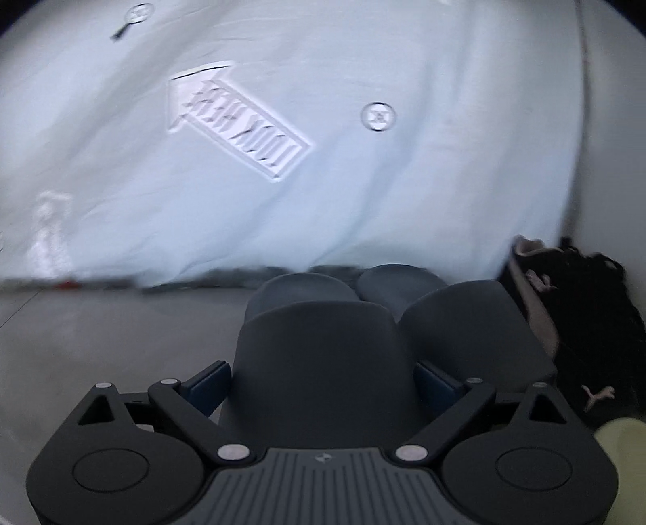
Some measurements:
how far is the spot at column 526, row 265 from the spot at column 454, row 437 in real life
28.3 cm
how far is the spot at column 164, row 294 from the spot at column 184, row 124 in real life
18.9 cm
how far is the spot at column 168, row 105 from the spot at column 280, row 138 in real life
11.2 cm
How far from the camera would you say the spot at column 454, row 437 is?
5.9 cm
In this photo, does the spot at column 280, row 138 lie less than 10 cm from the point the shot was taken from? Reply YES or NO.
NO
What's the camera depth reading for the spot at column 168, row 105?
20.6 cm
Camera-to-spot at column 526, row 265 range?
26.5 cm
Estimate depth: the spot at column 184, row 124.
21.3 cm
